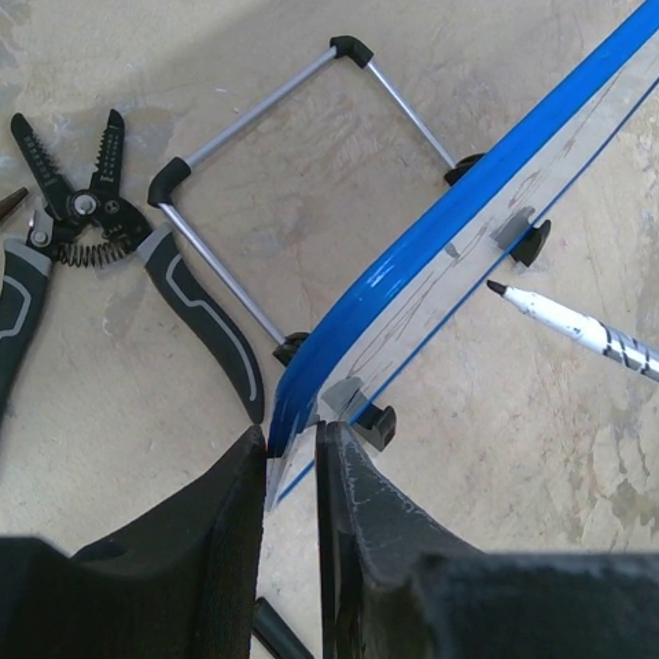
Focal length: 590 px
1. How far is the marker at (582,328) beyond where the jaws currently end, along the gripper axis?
0.049 metres
